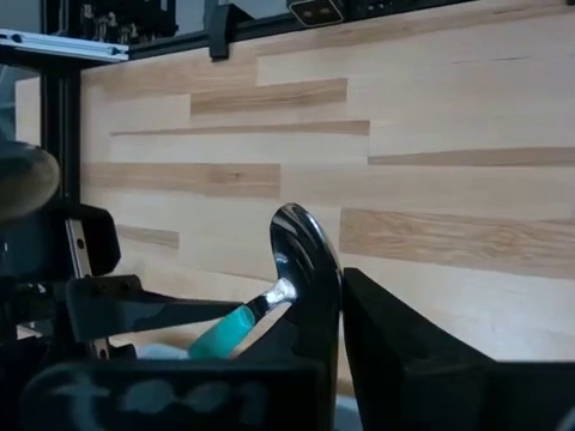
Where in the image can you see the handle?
(227, 332)

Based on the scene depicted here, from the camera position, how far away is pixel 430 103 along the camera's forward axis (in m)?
0.35

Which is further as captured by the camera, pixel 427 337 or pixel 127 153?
pixel 127 153

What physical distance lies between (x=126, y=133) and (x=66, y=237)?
383 millimetres

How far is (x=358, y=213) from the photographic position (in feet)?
1.27

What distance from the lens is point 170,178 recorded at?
0.52 meters

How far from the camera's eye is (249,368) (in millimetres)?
36

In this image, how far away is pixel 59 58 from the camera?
1.834ft

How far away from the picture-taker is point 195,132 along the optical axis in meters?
0.49

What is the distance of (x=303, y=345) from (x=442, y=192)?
0.32 metres

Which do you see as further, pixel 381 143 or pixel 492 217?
pixel 381 143

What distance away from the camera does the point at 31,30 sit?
0.62m

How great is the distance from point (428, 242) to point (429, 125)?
0.11 m

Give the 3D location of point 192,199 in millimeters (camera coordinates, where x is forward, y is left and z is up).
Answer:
(500, 120, 20)

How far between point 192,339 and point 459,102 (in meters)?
0.41

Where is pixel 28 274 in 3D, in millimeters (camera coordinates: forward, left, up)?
(198, 128, -29)

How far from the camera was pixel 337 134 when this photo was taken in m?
0.40

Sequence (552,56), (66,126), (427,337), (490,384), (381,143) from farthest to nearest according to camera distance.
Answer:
(66,126), (381,143), (552,56), (427,337), (490,384)
